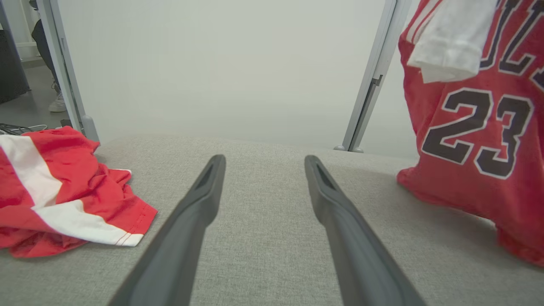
> what is distance of point (206, 248) to the camera
Measure in mm.
219 mm.
> between point (222, 79) and point (216, 184) which is further from camera
Point (222, 79).
> How far is point (165, 29) from me, looking through this camera? Measure in mm.
619 mm.
> Of point (355, 175) and point (131, 24), which sits deeper in the scene?
Point (131, 24).
